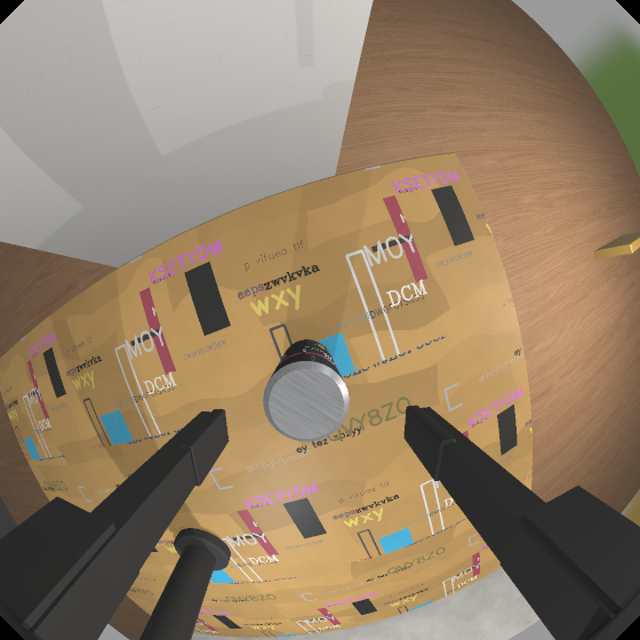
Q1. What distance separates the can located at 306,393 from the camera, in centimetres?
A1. 15.5cm

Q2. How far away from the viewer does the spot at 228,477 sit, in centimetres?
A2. 28.9cm

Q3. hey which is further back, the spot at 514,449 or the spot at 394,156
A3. the spot at 394,156

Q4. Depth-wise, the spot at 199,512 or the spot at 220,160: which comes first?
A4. the spot at 199,512

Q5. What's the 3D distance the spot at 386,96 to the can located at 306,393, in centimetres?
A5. 168.3cm

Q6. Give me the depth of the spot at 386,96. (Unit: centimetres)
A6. 113.8cm

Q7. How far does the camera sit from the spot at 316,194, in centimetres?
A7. 28.4cm

